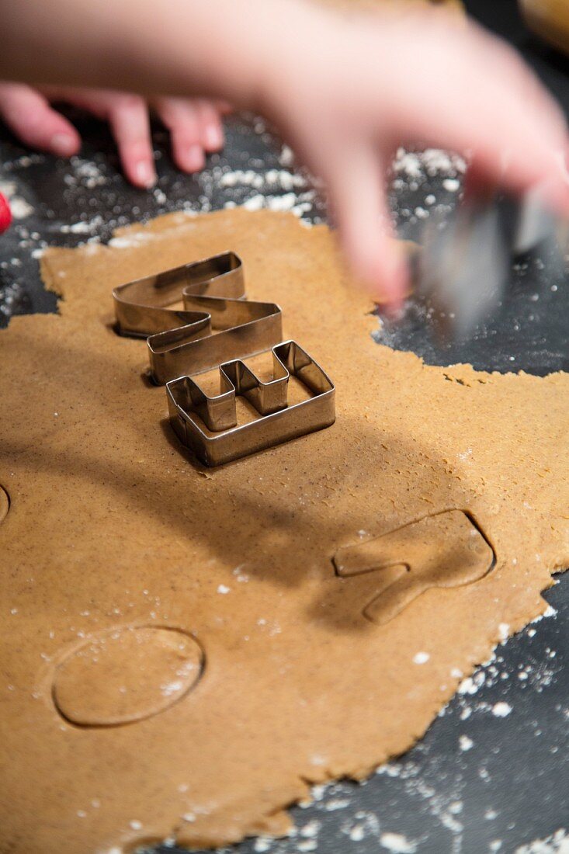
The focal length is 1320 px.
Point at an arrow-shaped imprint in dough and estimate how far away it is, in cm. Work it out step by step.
Location: (418, 560)
Opposite edges: (339, 574), (486, 539)
Span in pixels = sqrt((486 - 339)^2 + (574 - 539)^2) = 151 px
Actual span ≈ 3.4 cm
Distance from the camera = focal length * actual span / span in pixels = 1320 * 3.4 / 151 = 29.7 cm
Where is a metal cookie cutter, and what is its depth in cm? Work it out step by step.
Location: (265, 397)
Opposite edges: (172, 426), (333, 385)
Span in pixels = sqrt((333 - 172)^2 + (426 - 385)^2) = 166 px
Actual span ≈ 4.0 cm
Distance from the camera = focal length * actual span / span in pixels = 1320 * 4.0 / 166 = 31.8 cm
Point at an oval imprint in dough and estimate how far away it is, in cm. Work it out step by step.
Location: (126, 675)
Opposite edges: (53, 698), (202, 651)
Span in pixels = sqrt((202 - 53)^2 + (698 - 651)^2) = 156 px
Actual span ≈ 3.2 cm
Distance from the camera = focal length * actual span / span in pixels = 1320 * 3.2 / 156 = 27.1 cm
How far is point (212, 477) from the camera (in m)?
0.313
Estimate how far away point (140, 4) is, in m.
0.265
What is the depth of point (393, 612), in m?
0.282
